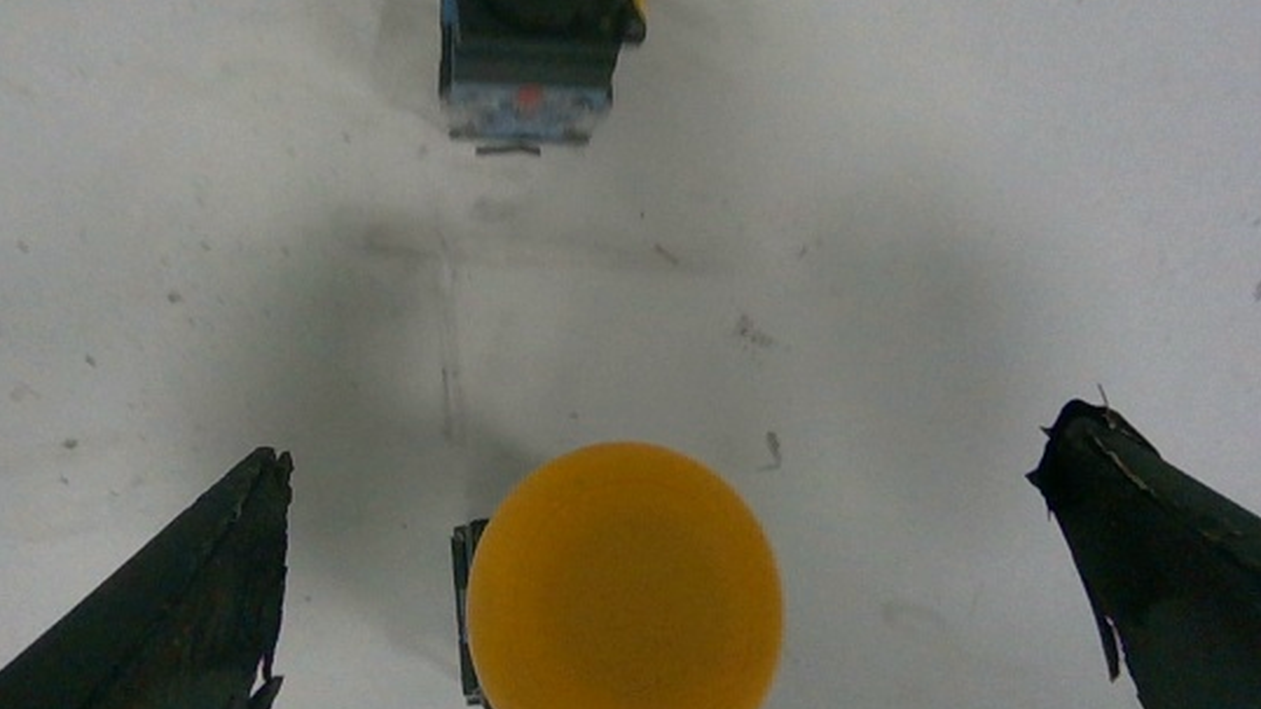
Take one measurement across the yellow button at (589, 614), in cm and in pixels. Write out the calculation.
True span ~ 3.7 cm
Edge pixels: (469, 614), (782, 614)
Span in pixels = 782 - 469 = 313 px
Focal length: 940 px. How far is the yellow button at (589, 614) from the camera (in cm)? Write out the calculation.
Distance from the camera = focal length * true span / span in pixels = 940 * 3.7 / 313 = 11.1 cm
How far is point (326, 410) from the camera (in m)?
0.189
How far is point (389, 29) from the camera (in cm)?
22.1
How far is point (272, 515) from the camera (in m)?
0.095
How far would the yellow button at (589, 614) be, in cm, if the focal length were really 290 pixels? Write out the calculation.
Distance from the camera = focal length * true span / span in pixels = 290 * 3.7 / 313 = 3.4 cm
